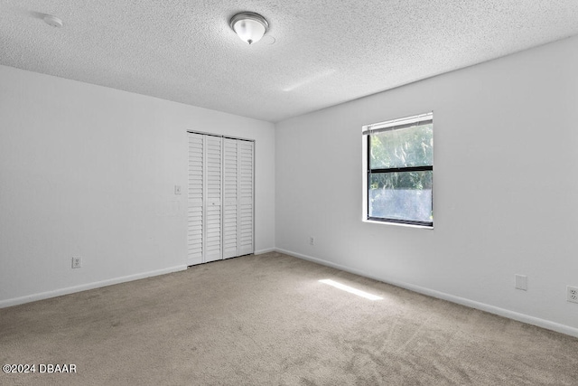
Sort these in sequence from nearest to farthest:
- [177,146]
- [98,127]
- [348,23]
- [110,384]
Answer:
1. [110,384]
2. [348,23]
3. [98,127]
4. [177,146]

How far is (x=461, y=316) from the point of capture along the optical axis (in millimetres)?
2494

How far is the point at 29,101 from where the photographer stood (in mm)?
2887

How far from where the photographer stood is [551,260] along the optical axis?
2.28 meters

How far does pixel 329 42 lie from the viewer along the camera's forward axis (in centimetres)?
231

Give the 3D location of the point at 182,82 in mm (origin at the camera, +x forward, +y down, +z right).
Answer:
(3201, -1273, -1226)

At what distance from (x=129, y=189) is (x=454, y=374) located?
12.3 ft

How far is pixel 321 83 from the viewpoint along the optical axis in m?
3.19

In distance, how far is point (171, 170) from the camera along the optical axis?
3.89 m

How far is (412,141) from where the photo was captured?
330 cm

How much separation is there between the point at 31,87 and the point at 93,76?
60cm

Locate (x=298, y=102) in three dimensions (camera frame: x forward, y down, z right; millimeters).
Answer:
(3900, -1271, 133)

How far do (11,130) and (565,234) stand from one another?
5.15 m

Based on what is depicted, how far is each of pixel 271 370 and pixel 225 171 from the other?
128 inches

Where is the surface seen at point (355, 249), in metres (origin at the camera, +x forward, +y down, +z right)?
(3.77, 0.77, 0.90)

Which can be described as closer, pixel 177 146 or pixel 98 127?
pixel 98 127

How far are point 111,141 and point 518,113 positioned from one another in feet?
14.1

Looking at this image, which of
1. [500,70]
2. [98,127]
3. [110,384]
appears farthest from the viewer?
[98,127]

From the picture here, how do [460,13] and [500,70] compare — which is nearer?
[460,13]

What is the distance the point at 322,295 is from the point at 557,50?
3.01m

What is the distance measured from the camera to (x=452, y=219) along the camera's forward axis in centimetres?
285

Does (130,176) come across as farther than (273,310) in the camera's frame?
Yes

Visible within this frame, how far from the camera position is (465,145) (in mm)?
2758
